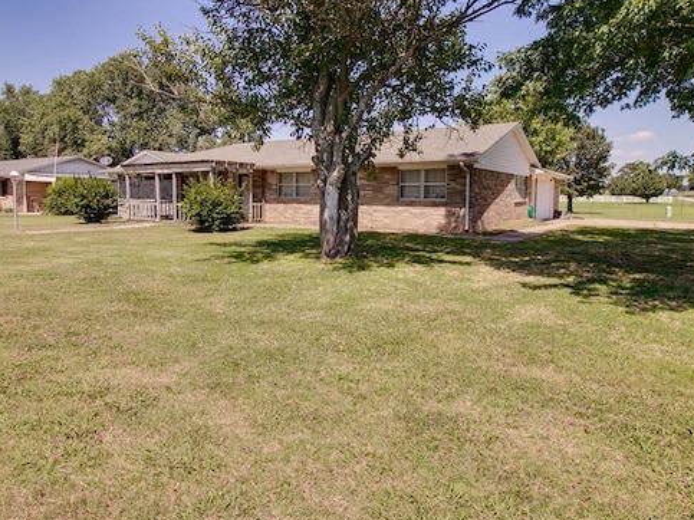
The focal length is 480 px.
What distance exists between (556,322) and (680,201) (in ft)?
206

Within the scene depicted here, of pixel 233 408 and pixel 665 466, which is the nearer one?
pixel 665 466

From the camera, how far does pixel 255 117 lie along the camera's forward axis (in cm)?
1215

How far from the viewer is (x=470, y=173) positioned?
17550mm

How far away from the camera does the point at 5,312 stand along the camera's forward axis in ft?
21.0

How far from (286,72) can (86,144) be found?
4013 centimetres

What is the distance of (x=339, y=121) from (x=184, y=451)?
9.42 meters

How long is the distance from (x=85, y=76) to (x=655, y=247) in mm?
50330

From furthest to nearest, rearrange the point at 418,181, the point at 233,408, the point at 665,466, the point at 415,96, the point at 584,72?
the point at 418,181 > the point at 415,96 > the point at 584,72 > the point at 233,408 > the point at 665,466

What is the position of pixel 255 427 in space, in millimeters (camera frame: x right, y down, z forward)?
(-658, 1191, 3497)

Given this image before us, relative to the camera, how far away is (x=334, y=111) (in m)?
11.1

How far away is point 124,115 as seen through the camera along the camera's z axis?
45764 mm

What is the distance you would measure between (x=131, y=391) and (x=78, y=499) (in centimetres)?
142

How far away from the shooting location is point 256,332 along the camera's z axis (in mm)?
5723

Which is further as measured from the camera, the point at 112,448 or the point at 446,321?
the point at 446,321

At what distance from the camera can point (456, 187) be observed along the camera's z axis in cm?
1794

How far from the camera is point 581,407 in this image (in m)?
3.86

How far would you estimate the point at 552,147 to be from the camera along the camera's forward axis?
2860 cm

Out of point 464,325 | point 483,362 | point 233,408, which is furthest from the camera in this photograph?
point 464,325

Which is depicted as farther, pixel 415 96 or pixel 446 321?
pixel 415 96

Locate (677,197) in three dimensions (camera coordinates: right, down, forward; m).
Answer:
(50.37, -9.62, 73.53)

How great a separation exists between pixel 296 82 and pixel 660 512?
10.8m

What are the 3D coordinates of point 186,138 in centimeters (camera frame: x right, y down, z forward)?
(-1566, -1186, 4631)
